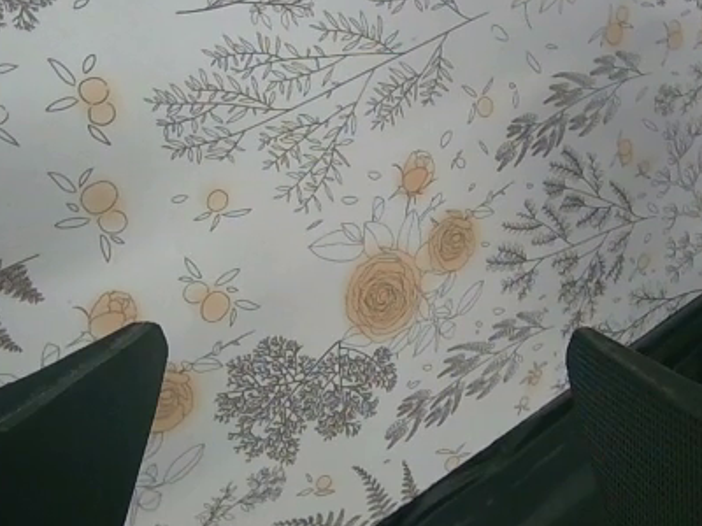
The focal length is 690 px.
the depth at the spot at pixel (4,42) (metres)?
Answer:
Roughly 0.22 metres.
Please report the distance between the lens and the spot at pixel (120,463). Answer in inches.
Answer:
The camera is 5 inches from the spot at pixel (120,463).
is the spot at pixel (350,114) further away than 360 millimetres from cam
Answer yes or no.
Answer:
No.
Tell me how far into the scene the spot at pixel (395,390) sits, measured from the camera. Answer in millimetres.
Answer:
Looks like 323 millimetres.
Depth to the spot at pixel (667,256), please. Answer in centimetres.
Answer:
40 centimetres from the camera.
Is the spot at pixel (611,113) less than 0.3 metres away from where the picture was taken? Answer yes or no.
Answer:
No.
